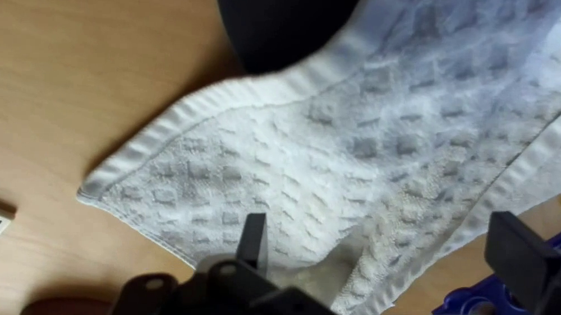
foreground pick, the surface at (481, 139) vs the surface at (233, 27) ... The surface at (233, 27)
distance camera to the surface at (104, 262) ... 10.1 inches
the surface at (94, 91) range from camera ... 7.4 inches
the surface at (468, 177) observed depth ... 10.6 inches
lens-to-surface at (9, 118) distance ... 7.4 inches
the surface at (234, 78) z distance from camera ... 7.3 inches
